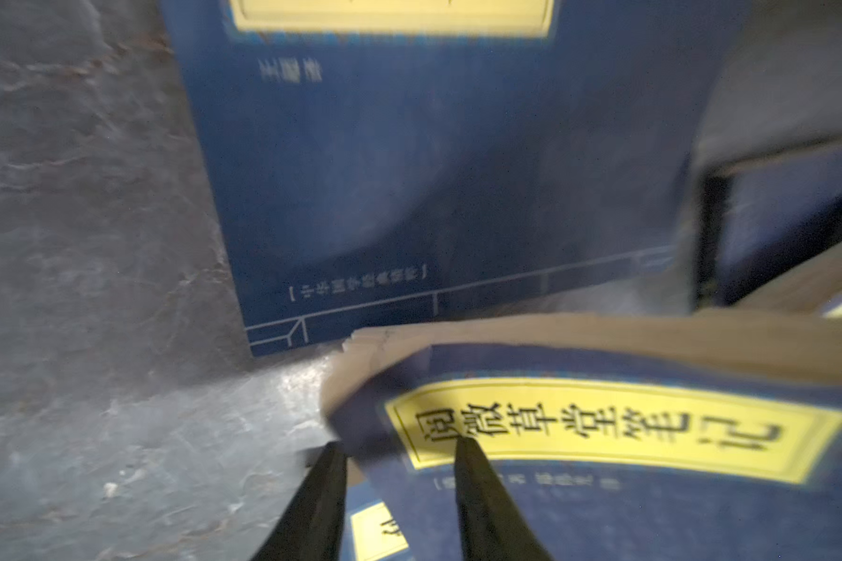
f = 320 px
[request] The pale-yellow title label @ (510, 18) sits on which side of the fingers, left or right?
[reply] Looks like right.
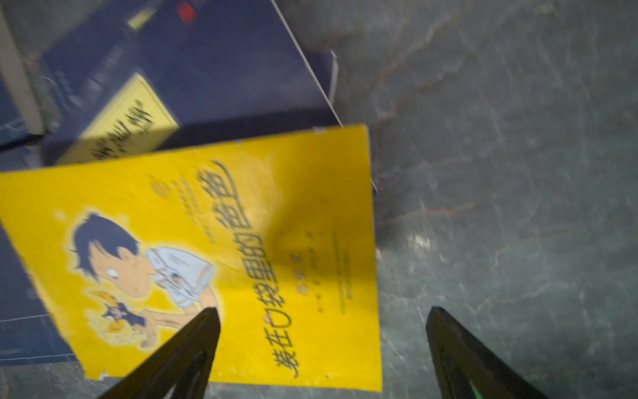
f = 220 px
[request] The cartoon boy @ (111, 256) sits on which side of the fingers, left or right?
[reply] Looks like left.
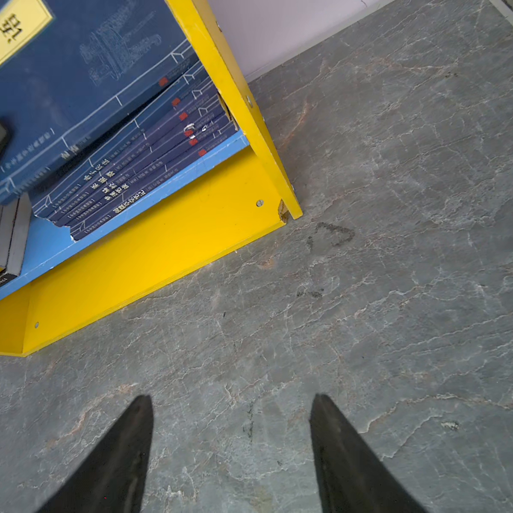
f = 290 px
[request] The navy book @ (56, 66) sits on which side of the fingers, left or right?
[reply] Looks like left.
